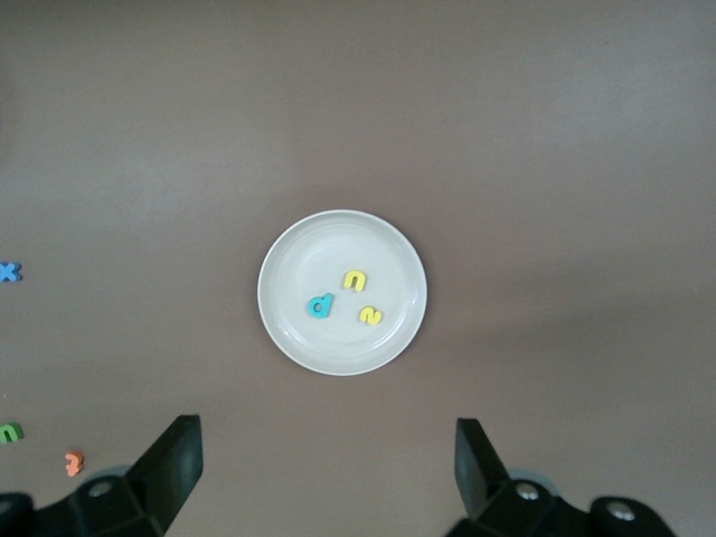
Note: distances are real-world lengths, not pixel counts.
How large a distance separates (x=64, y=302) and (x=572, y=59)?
26.85 inches

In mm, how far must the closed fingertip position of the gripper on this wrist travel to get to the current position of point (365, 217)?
357

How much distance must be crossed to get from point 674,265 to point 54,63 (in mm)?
781

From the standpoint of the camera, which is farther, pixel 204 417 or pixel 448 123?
pixel 204 417

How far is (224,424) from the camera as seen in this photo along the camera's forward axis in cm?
56.1

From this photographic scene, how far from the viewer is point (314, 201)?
521 mm

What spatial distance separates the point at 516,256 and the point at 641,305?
169 mm

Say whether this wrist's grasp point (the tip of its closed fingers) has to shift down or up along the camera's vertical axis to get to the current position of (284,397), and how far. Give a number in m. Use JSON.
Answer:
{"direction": "down", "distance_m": 0.104}

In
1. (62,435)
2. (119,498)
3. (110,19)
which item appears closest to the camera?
(119,498)

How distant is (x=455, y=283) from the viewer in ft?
1.742

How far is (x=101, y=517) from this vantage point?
9.6 cm

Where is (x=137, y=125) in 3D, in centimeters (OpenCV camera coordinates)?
(-26.7, -17.2, 51.2)

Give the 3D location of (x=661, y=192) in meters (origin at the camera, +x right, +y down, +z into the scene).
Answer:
(0.360, -0.092, 0.513)

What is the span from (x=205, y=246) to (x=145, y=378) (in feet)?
0.626

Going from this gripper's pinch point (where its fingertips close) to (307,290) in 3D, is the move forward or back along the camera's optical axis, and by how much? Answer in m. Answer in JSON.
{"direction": "forward", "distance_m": 0.366}

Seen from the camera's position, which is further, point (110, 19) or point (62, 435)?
point (62, 435)

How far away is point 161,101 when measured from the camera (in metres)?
0.508

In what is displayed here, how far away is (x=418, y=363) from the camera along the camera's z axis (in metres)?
0.545

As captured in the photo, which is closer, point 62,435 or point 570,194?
point 570,194

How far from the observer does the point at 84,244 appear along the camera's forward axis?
0.532 m

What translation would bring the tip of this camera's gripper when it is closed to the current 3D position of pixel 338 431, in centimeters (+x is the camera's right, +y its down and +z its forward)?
(-1.8, 14.9, 39.5)

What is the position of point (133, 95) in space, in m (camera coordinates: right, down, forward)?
(-0.269, -0.207, 0.508)

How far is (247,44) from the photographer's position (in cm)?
49.8

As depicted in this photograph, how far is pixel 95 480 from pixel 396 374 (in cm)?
46.1

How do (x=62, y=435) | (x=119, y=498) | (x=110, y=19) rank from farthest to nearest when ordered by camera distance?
(x=62, y=435) → (x=110, y=19) → (x=119, y=498)

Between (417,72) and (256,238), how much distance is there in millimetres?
273

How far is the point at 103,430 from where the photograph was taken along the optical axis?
56.4cm
